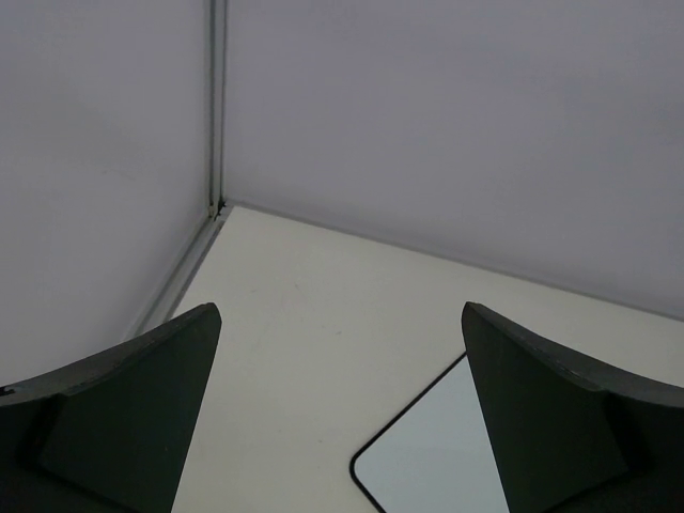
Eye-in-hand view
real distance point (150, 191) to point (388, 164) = 42.4 cm
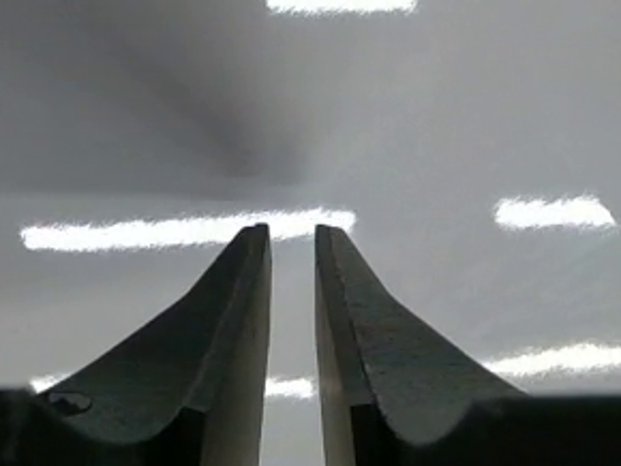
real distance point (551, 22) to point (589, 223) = 5.9 cm
